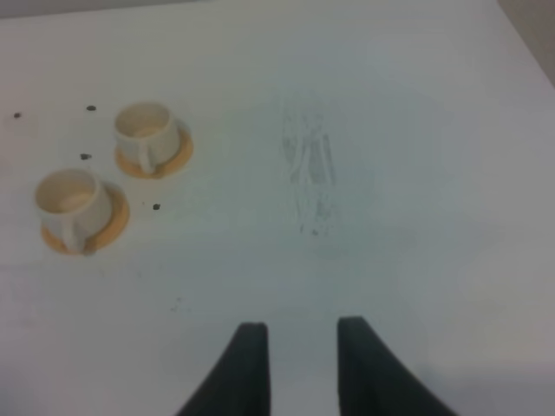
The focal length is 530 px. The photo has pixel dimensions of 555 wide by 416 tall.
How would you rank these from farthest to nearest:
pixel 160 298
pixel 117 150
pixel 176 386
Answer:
pixel 117 150, pixel 160 298, pixel 176 386

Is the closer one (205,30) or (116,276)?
(116,276)

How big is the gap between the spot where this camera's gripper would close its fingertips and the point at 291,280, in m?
0.25

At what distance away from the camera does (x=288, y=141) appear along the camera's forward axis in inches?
18.00

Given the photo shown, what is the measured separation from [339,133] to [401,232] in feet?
0.37

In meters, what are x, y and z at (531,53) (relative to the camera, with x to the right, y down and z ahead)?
(0.248, -0.153, 0.525)

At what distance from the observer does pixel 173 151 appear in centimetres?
44.0

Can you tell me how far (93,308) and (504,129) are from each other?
36.2cm

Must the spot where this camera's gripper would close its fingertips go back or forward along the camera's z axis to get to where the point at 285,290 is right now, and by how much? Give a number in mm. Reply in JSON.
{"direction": "forward", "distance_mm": 247}

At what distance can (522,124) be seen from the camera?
1.519 feet

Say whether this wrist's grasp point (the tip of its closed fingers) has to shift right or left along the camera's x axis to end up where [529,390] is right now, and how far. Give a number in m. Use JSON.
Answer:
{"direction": "right", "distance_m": 0.041}

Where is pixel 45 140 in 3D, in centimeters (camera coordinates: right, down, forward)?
(-20.6, -6.0, 46.9)

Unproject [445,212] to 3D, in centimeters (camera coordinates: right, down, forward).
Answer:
(12.7, 0.3, 40.5)

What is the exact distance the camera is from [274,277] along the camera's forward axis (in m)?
0.37

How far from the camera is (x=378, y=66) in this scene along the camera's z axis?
51.7cm

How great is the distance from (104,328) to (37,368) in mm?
46

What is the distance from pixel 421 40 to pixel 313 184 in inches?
8.80

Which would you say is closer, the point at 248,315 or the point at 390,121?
the point at 248,315

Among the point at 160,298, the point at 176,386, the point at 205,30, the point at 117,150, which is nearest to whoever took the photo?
the point at 176,386

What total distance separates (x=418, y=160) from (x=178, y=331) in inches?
9.29

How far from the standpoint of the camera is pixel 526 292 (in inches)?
14.27

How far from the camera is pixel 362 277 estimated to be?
372 mm

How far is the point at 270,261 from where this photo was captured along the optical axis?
0.38 metres

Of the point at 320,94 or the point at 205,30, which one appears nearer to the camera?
the point at 320,94

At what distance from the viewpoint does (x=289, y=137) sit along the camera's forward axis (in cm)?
46.0

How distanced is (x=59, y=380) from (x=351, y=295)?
288mm

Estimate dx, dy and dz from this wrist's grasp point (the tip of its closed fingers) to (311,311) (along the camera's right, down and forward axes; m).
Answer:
(0.019, 0.040, 0.237)
